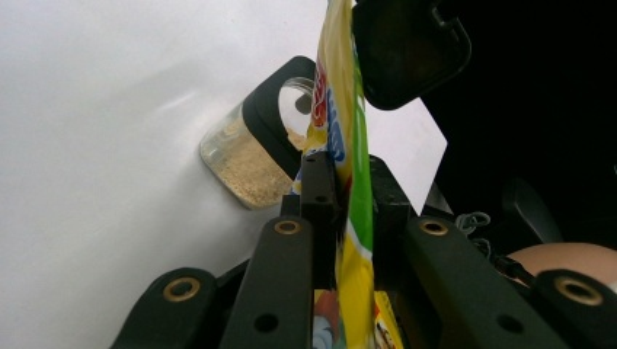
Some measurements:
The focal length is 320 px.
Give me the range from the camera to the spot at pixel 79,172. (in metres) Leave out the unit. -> 0.179
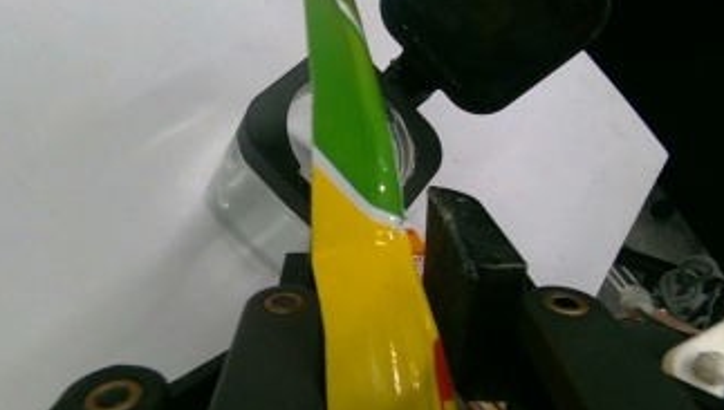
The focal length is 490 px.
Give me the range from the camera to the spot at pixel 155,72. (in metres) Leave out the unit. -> 0.256
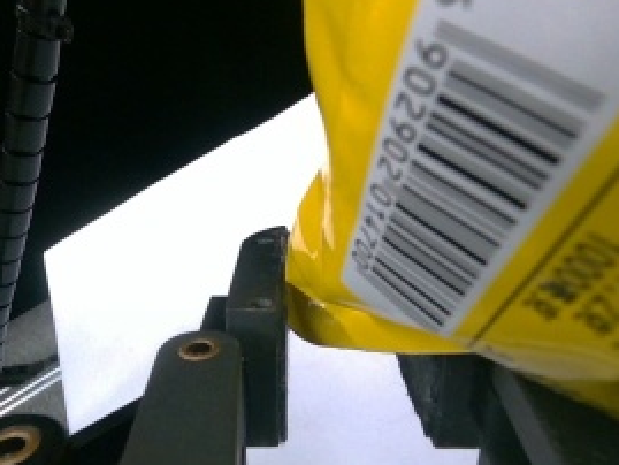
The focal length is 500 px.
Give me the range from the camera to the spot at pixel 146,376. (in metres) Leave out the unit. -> 0.276
